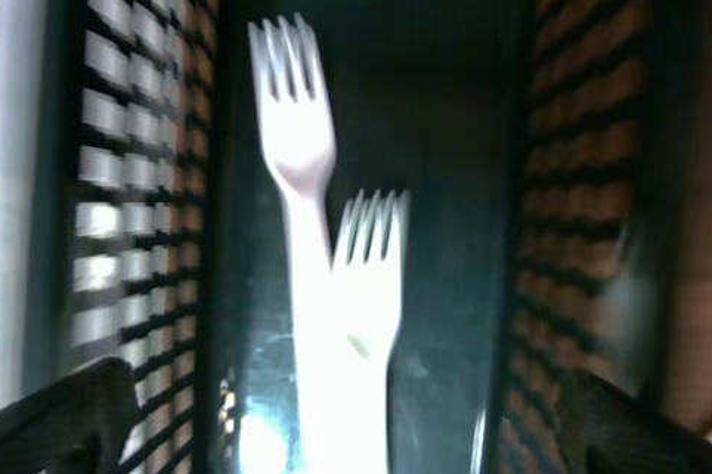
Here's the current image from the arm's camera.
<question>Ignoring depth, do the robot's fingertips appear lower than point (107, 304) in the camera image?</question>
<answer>Yes</answer>
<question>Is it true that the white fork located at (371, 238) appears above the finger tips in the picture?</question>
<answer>Yes</answer>
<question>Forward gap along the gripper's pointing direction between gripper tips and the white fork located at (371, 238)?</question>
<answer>Approximately 82 millimetres</answer>
